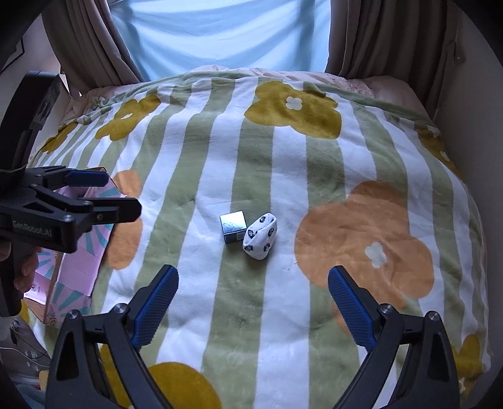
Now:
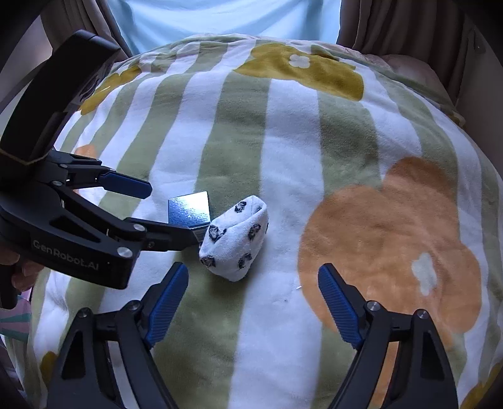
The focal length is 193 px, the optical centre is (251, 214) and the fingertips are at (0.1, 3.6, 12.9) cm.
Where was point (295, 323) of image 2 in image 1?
[294, 281]
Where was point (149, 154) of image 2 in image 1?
[192, 183]
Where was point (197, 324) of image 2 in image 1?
[240, 286]
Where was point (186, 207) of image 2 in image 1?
[232, 220]
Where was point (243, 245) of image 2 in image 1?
[266, 239]
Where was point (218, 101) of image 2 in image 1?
[238, 145]
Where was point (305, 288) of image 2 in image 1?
[299, 262]
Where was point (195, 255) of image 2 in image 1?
[239, 246]
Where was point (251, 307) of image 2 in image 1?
[270, 273]
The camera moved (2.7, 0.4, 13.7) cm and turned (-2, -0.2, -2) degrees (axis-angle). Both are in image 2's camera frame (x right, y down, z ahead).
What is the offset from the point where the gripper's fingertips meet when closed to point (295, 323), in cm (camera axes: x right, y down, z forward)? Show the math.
Match in image 1: (294, 281)
Lens distortion: too large to triangulate
Estimated depth ~ 13.4 cm
Right of the camera ~ 3.5 cm
Down from the camera ~ 8.7 cm
Offset = (right, down, depth) - fingertips = (3.5, 8.7, 13.4) - (0.1, 3.6, 12.9) = (3.4, 5.1, 0.5) cm
Between the fingers? no
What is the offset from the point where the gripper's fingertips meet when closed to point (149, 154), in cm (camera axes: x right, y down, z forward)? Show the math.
Match in image 1: (192, 183)
Lens distortion: too large to triangulate
Estimated depth ~ 23.1 cm
Right of the camera ~ -14.2 cm
Down from the camera ~ -8.4 cm
Offset = (right, down, depth) - fingertips = (-14.2, -8.4, 23.1) - (0.1, 3.6, 12.9) = (-14.3, -12.0, 10.2) cm
Between the fingers? no
